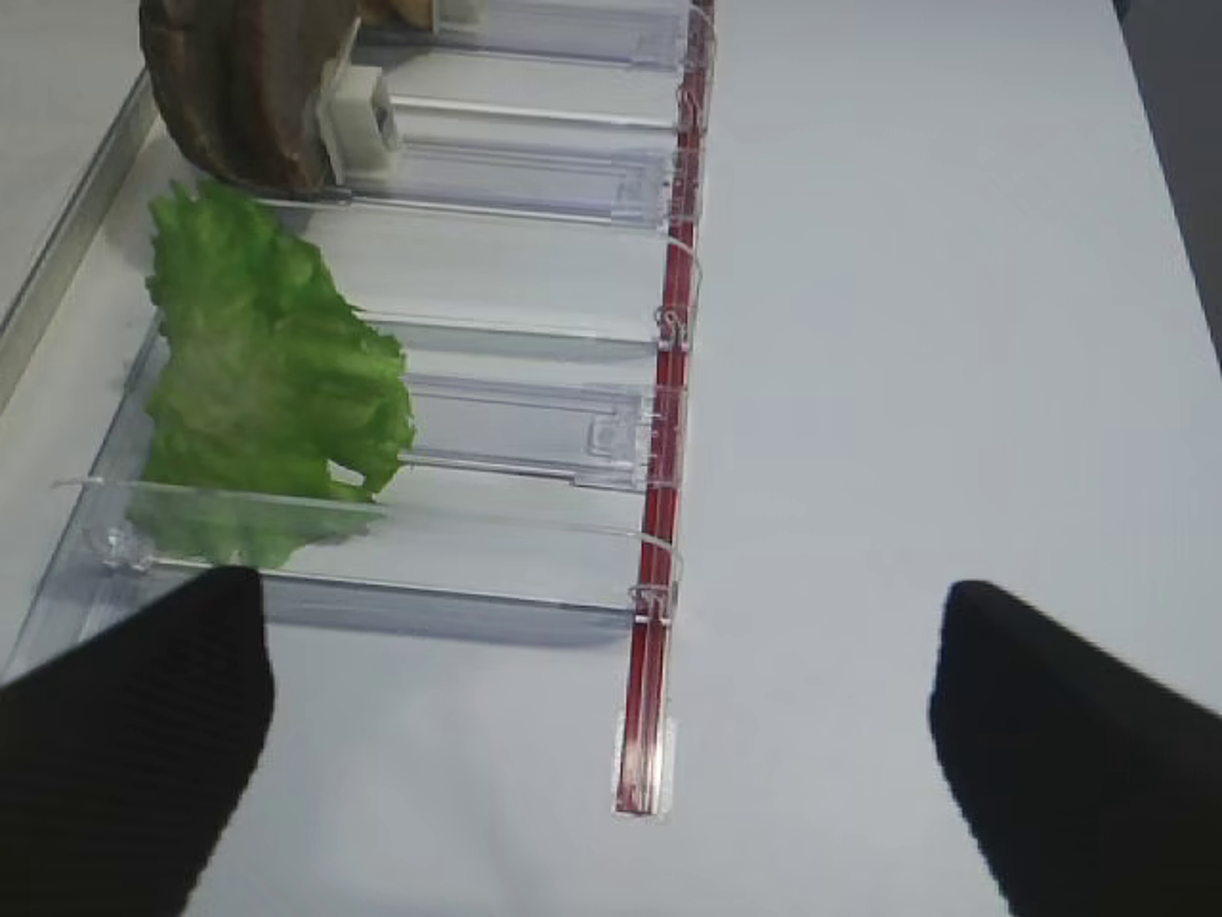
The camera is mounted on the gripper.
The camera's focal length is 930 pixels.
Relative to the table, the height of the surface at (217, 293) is 7.6cm.
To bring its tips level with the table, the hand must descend 16.0cm.
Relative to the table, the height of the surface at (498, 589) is 0.0cm.
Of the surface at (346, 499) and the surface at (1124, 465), the surface at (1124, 465) is lower.
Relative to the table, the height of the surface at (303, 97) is 5.5cm.
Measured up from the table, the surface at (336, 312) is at 7.8cm.
